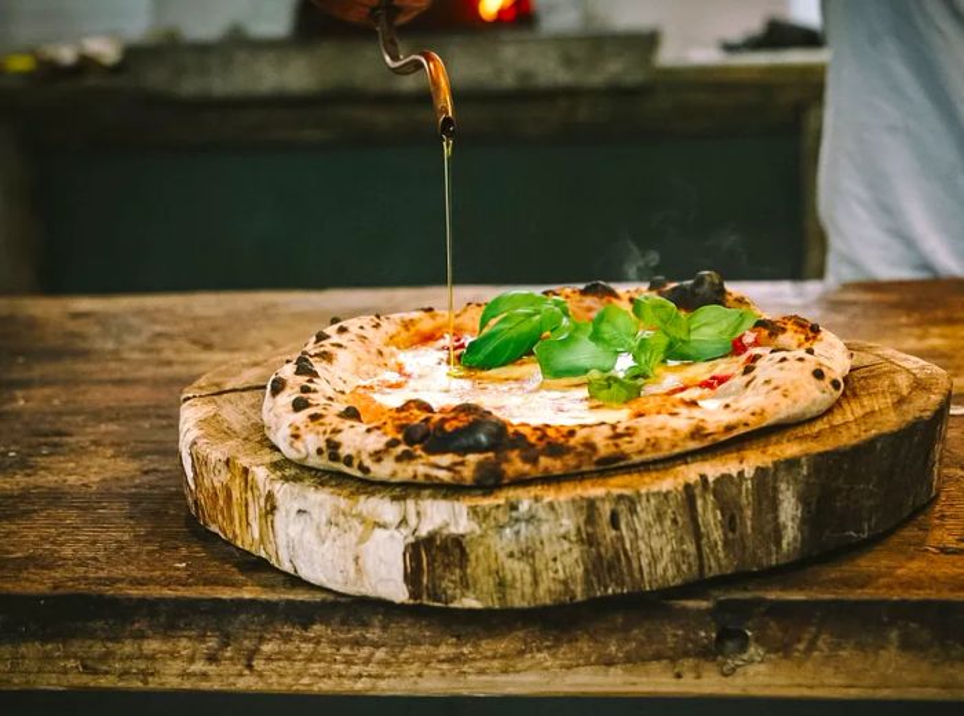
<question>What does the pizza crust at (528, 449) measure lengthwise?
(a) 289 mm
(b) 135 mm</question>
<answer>a</answer>
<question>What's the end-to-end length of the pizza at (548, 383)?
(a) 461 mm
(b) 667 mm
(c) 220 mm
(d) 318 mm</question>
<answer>d</answer>
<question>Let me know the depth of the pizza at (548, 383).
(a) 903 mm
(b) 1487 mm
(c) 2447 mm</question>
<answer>a</answer>
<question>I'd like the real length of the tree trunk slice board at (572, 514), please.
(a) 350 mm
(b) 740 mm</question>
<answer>a</answer>
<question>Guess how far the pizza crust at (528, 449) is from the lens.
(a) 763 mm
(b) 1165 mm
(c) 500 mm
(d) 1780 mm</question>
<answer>a</answer>
